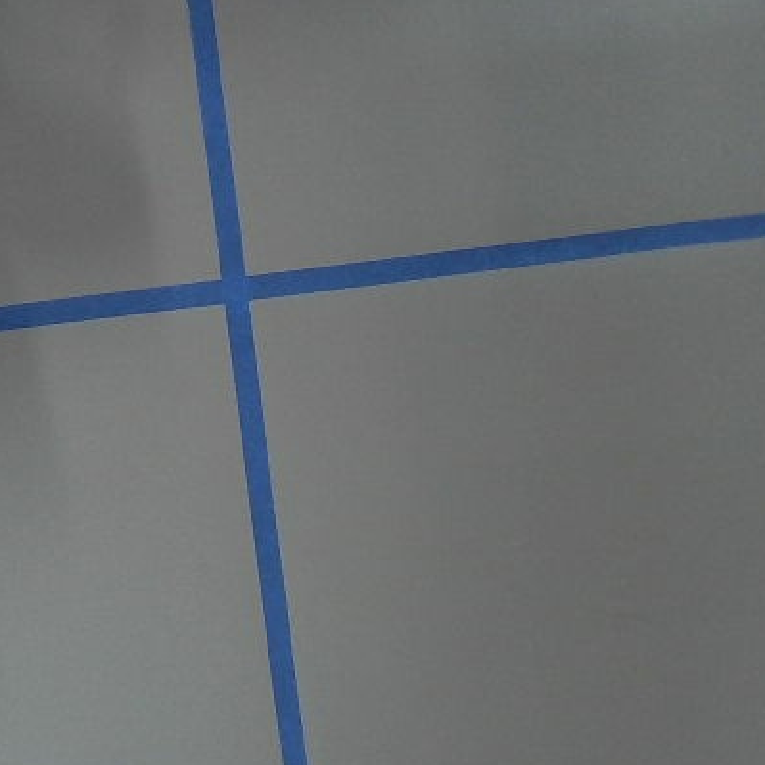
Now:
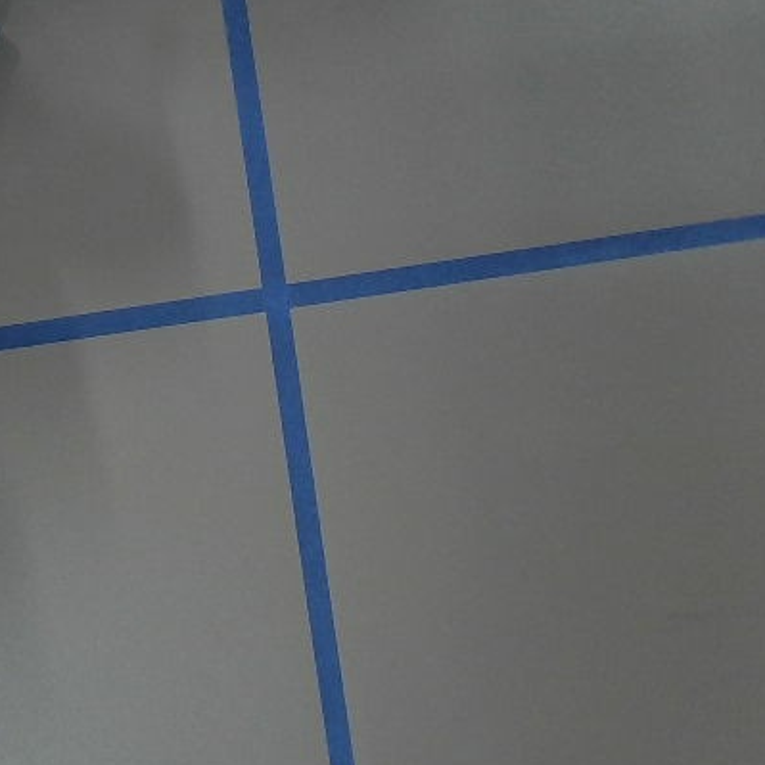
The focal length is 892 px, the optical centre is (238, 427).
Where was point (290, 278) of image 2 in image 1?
[250, 271]
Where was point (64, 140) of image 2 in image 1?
[21, 123]
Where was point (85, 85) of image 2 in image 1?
[44, 66]
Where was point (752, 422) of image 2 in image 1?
[703, 424]
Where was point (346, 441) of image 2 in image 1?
[303, 436]
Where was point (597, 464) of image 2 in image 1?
[551, 463]
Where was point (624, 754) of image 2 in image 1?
[571, 749]
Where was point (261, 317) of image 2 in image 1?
[220, 308]
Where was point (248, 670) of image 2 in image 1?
[201, 664]
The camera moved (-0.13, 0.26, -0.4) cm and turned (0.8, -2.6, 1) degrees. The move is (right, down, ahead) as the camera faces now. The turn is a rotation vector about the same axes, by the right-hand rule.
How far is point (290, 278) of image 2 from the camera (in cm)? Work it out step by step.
In image 1: (250, 271)
Lens distortion: small
With the camera's turn undone = (250, 271) rotated by (-0.8, 2.6, -1) degrees = (288, 283)
Parallax in y = 283 - 278 = 5 px, too small to triangulate
Depth ≈ 37.1 cm
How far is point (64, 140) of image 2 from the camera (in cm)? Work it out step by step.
In image 1: (21, 123)
Lens distortion: small
With the camera's turn undone = (21, 123) rotated by (-0.8, 2.6, -1) degrees = (59, 143)
Parallax in x = 59 - 64 = -5 px, too small to triangulate
Depth ≈ 37.2 cm
